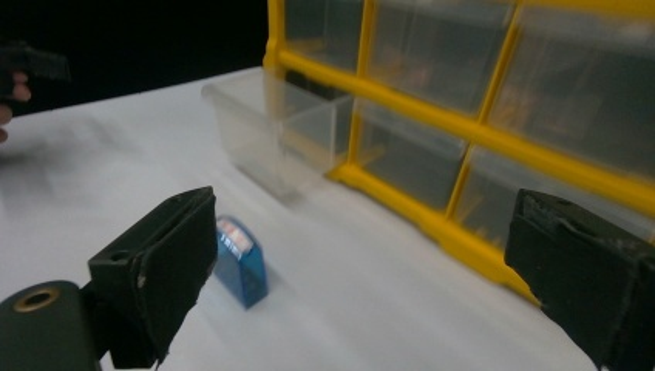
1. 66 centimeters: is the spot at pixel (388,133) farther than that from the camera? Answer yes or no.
no
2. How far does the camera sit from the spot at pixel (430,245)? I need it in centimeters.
Looks like 31.4 centimeters.
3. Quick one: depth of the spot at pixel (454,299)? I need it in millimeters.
Somewhere near 267 millimeters.
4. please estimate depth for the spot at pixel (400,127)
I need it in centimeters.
It's about 29.7 centimeters away.
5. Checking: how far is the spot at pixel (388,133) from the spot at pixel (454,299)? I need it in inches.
The distance is about 6.1 inches.
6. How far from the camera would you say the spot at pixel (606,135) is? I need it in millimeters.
Maybe 198 millimeters.
